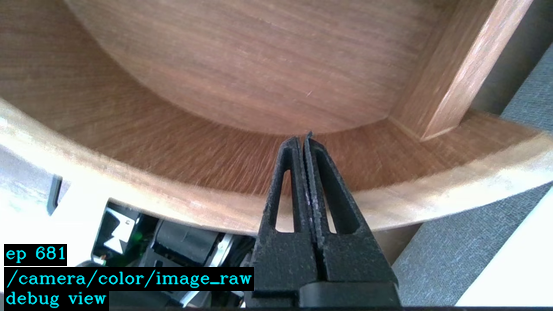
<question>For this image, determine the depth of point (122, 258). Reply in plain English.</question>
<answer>Roughly 66.7 cm.</answer>
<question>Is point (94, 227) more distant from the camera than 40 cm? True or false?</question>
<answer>True.</answer>
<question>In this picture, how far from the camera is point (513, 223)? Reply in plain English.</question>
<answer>41.9 cm.</answer>
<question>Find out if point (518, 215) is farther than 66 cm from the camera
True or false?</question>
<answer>False.</answer>
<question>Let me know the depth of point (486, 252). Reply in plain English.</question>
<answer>That's 44.4 cm.</answer>
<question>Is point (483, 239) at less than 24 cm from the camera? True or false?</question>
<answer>False.</answer>
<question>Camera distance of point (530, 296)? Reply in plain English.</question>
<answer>35.3 cm.</answer>
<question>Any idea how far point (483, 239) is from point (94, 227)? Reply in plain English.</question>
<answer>My estimate is 74.5 cm.</answer>
